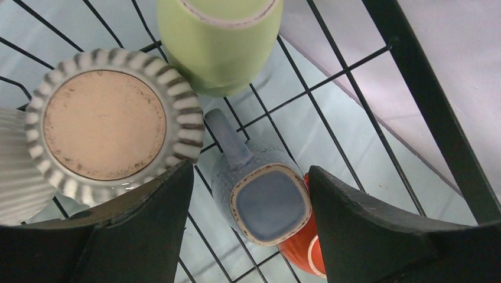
In a left-right flipped copy of this picture, which side would the striped ribbed cup located at [26, 191] be on relative to the blue-mauve cup located at [260, 191], right or left? Right.
In a Cartesian frame with y pointing up over the image, would subtracting the y of the orange cup located at [299, 247] from the y of the striped ribbed cup located at [26, 191] give a negative or positive number? Positive.
If this image were spun half a turn, would the gripper appear right of the striped ribbed cup located at [26, 191]? No.
Scanning upward from the bottom edge of the image, which of the orange cup located at [299, 247] or the blue-mauve cup located at [260, 191] do you hit first? The orange cup.
